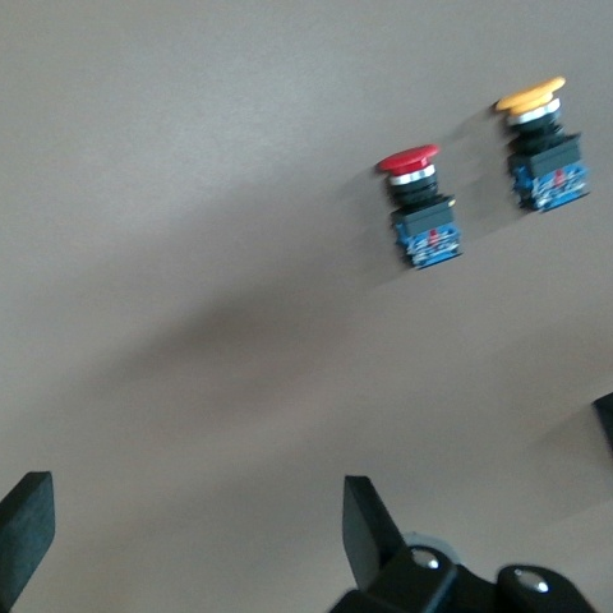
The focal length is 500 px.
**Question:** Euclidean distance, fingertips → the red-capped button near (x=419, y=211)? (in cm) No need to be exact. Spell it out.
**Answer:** twenty-five centimetres

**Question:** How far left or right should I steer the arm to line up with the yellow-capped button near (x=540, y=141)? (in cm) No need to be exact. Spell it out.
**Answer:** twenty-one centimetres right

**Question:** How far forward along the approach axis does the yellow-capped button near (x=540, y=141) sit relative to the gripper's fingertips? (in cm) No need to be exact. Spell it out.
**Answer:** eighteen centimetres

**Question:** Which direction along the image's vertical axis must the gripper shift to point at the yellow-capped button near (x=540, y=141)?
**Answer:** up

